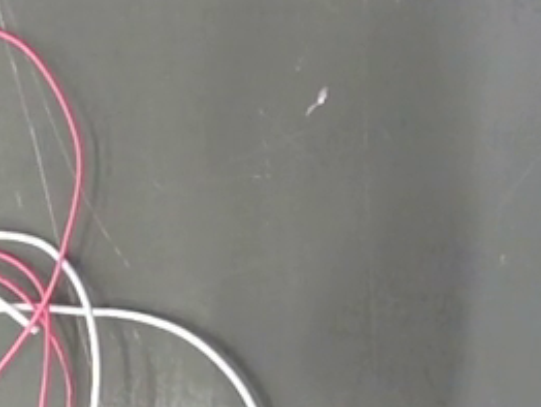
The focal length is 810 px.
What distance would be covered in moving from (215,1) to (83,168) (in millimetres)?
51

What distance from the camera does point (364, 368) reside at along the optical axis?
0.596 feet

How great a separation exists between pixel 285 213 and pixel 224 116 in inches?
1.06

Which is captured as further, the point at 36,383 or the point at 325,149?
the point at 36,383

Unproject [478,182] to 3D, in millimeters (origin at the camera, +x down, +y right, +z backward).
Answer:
(-4, 43, -176)

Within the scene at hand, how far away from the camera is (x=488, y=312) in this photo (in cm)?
17.4

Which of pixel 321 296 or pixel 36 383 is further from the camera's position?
pixel 36 383

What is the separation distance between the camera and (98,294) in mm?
202

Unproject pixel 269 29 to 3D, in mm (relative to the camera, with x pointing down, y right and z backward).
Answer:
(-38, -1, -190)

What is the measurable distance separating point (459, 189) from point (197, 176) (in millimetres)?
60

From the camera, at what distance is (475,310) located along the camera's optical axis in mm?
175

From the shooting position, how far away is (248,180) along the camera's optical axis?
0.19 m

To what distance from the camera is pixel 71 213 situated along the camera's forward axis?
204 mm

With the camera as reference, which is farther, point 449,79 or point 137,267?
point 137,267

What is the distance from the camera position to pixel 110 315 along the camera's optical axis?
0.20 metres

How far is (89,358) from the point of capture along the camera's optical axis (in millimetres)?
202

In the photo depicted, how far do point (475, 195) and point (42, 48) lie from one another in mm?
112

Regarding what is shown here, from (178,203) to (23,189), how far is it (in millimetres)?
44

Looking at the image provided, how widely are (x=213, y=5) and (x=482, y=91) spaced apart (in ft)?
0.21

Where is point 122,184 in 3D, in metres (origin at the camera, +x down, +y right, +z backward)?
(-0.004, -0.036, -0.200)

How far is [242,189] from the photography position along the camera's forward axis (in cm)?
19.1
